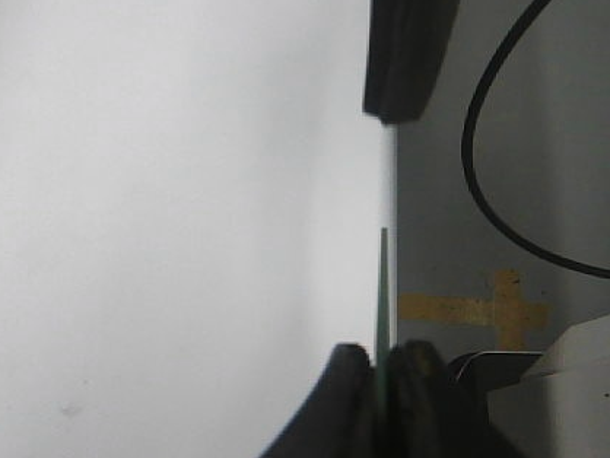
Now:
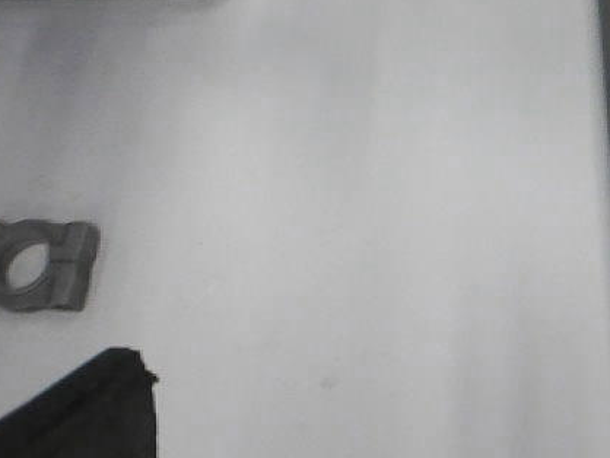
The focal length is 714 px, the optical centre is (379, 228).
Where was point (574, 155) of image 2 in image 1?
[360, 179]
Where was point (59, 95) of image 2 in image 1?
out of view
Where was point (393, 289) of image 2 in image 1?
[159, 307]
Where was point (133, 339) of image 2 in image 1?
out of view
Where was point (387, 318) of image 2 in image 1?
[149, 338]
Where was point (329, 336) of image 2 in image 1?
[80, 357]
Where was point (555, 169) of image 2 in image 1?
[340, 192]
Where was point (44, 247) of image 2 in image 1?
out of view
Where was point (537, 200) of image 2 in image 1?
[320, 222]
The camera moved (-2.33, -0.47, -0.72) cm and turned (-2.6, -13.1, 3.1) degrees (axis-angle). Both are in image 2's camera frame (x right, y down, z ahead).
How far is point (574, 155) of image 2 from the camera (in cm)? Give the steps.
Match in image 1: (360, 179)
Lens distortion: small
With the camera's turn undone = (360, 179) rotated by (2.6, 13.1, -3.1) degrees = (522, 142)
Disparity in x = 522 − 574 = -52 px
Pixels from centre = 522 − 379 = 143 px
Depth = (focal length × move right − pixels from centre × move ahead) / disparity = (714 × (-2.33) − 143 × (-0.72)) / (-52) = (-1663.62 − (-102.96)) / (-52) = -1560.66 / (-52) = 30.0 cm
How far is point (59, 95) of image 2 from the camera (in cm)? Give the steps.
Match in image 1: out of view, so can't triangulate
Depth by eye ≈ 35.1 cm
